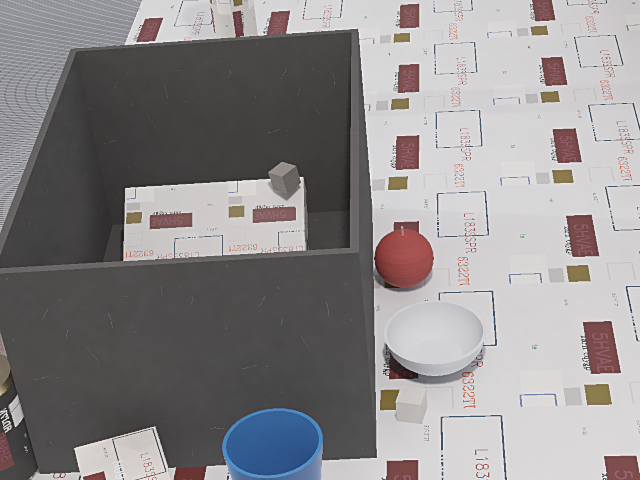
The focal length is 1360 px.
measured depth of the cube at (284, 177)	4.5 ft
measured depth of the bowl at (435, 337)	4.3 ft
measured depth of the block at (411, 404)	4.0 ft
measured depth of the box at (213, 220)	4.6 ft
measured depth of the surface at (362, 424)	3.8 ft
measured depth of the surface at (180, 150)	4.8 ft
